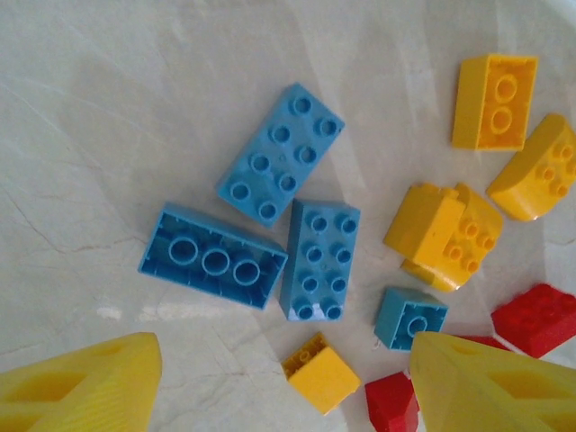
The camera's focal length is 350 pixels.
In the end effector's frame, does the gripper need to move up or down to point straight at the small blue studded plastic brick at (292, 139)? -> up
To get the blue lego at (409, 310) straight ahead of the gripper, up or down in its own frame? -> down
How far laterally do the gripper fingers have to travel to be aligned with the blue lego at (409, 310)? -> right 0.07 m
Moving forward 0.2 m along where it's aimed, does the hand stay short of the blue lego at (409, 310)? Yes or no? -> no
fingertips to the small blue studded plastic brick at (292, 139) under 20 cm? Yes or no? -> yes
